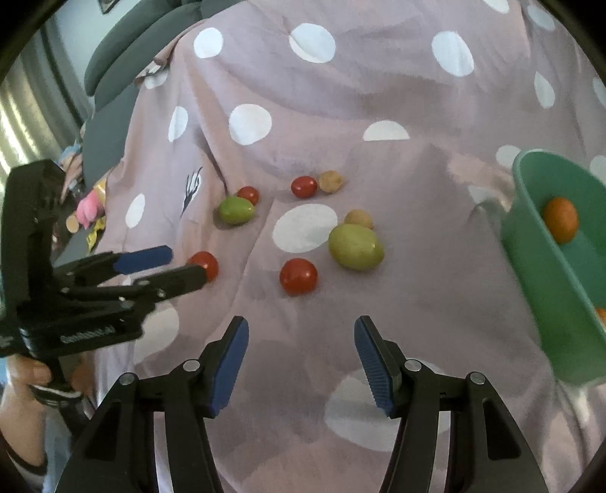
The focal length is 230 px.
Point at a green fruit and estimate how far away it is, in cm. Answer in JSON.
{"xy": [236, 210], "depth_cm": 25.2}
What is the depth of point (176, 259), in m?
0.211
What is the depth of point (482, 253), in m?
0.120
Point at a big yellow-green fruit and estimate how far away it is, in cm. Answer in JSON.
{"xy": [356, 247], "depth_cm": 16.3}
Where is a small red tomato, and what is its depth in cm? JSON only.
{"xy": [304, 186], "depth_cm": 25.4}
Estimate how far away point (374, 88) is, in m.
0.245
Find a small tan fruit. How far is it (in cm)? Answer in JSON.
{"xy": [359, 218], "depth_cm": 19.0}
